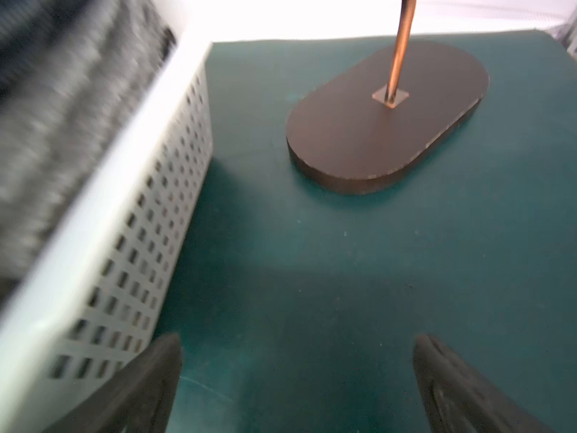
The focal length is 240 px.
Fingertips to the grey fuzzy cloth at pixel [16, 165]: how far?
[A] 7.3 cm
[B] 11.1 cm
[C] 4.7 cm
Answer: [B] 11.1 cm
